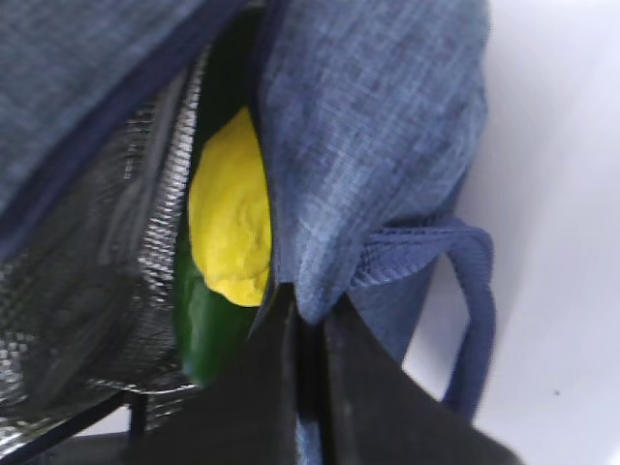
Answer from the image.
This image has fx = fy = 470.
Is the surface at (576, 243) nearer the camera than the surface at (290, 319), or is it the reverse?

surface at (290, 319)

Which has more distance from the camera: the surface at (384, 374) or the surface at (572, 192)?

surface at (572, 192)

Between the surface at (497, 417) and the surface at (320, 357), which is nearer the lens?

surface at (320, 357)

If I'm looking through this camera, how far away is the surface at (404, 378)? Give it in cm. Leave out the unit.

7.7

